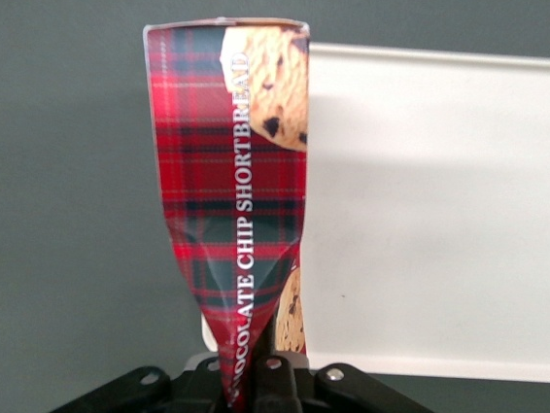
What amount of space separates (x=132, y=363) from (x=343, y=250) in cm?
18.6

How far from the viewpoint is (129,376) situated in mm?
111

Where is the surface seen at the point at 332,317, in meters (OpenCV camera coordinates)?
(0.043, 0.082, 0.278)

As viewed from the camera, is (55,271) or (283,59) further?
(55,271)

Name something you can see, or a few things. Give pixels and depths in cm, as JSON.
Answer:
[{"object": "tray", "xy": [450, 215], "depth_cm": 25.2}]

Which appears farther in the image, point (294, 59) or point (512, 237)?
point (512, 237)

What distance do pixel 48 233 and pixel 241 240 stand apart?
0.713ft

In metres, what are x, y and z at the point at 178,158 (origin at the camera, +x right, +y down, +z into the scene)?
(-0.024, -0.012, 0.092)

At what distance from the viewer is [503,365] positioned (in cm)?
28.8

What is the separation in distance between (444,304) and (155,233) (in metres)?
0.212

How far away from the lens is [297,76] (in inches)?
3.44

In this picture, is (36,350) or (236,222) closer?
(236,222)

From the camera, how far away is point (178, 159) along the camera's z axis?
9.2 cm

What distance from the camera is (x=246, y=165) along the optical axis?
9.2cm

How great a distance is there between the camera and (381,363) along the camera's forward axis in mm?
291

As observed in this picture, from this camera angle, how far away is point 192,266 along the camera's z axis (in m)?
0.096

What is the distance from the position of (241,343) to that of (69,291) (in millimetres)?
223

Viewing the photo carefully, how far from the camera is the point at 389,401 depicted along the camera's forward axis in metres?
0.096
